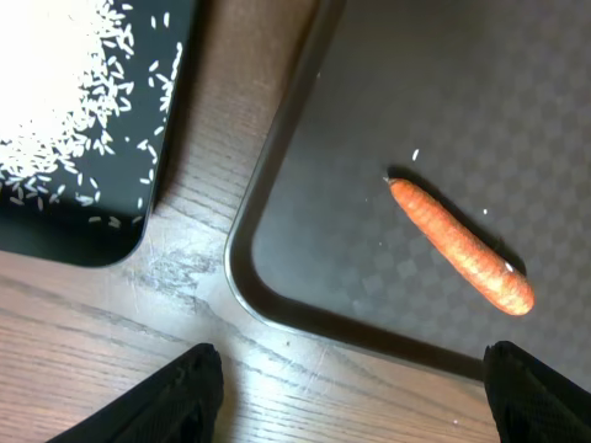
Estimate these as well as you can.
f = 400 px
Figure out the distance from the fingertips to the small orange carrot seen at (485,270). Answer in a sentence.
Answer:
I estimate 18.1 cm.
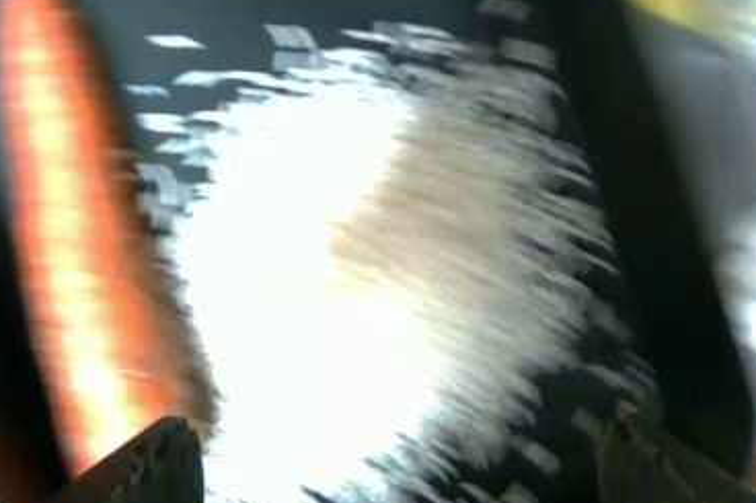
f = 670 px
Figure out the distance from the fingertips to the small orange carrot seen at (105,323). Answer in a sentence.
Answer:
I estimate 9.4 cm.
